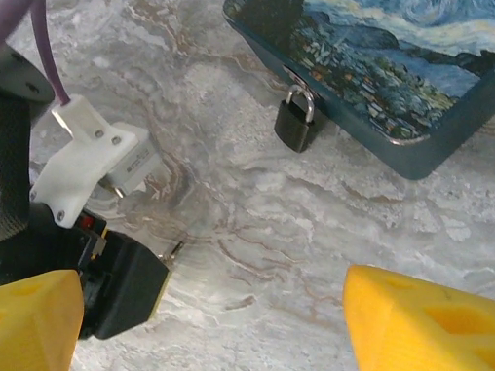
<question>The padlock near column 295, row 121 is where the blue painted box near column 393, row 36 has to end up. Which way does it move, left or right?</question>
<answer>left</answer>
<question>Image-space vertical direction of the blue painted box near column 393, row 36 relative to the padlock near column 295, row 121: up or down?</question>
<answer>up</answer>
